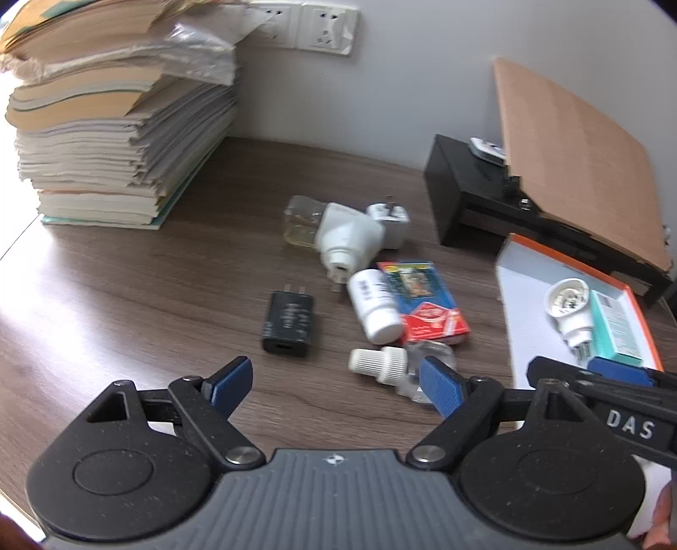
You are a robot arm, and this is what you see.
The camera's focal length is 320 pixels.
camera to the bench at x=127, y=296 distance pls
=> 0.237 meters.
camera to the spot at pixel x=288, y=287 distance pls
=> 0.275 meters.
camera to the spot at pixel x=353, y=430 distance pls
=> 0.199 meters.
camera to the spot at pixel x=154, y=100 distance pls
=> 0.221 meters.
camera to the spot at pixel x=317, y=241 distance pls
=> 0.284 meters.
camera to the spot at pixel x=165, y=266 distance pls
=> 0.268 meters.
